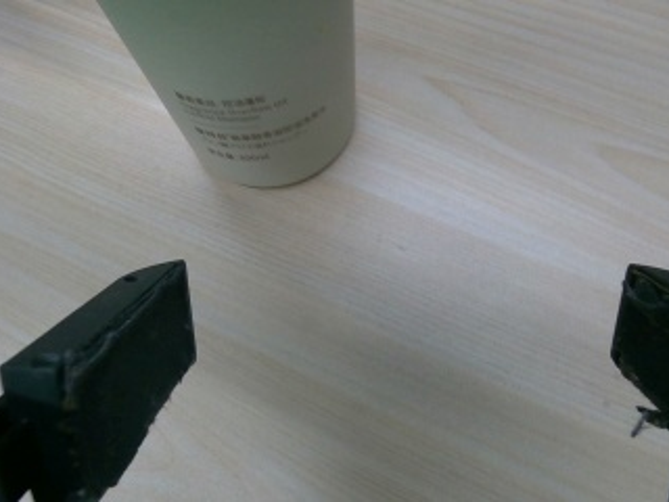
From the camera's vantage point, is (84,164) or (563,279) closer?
(563,279)

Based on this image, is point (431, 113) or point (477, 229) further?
point (431, 113)

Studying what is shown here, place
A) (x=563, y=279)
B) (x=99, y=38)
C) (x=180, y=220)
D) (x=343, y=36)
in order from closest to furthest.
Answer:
1. (x=343, y=36)
2. (x=563, y=279)
3. (x=180, y=220)
4. (x=99, y=38)

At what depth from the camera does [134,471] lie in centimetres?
16.3

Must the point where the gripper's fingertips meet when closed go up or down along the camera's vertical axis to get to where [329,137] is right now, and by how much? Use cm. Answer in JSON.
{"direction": "up", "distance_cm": 5.3}

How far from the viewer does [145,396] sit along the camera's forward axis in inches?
3.02

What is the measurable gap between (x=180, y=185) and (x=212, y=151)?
0.032m

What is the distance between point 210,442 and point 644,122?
23.0 cm

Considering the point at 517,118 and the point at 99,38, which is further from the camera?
the point at 99,38

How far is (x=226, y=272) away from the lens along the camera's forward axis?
187mm

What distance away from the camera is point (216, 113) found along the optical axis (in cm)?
15.4

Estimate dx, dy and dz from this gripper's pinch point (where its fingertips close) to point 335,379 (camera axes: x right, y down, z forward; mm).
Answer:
(-15, 41, 58)

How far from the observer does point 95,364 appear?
64mm

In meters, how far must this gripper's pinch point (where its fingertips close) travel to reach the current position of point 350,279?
0.072

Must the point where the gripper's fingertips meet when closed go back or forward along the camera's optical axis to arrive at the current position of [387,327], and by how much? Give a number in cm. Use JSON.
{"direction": "forward", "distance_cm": 6.4}

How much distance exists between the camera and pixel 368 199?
19.5cm

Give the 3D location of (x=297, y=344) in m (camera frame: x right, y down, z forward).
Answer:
(-0.014, 0.036, 0.175)

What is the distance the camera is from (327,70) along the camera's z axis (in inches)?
6.14

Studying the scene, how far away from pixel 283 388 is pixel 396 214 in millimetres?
83

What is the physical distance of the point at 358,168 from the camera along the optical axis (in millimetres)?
201

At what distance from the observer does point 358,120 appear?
0.210 meters

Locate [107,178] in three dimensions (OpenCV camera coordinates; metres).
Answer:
(-0.100, -0.032, 0.207)

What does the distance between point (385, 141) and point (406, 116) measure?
0.056ft

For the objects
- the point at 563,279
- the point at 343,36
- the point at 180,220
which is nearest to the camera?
the point at 343,36

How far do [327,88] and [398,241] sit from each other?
0.217 ft

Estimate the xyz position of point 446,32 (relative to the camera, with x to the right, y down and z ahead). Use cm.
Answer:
(5.7, -11.1, 22.6)

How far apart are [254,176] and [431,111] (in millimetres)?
88
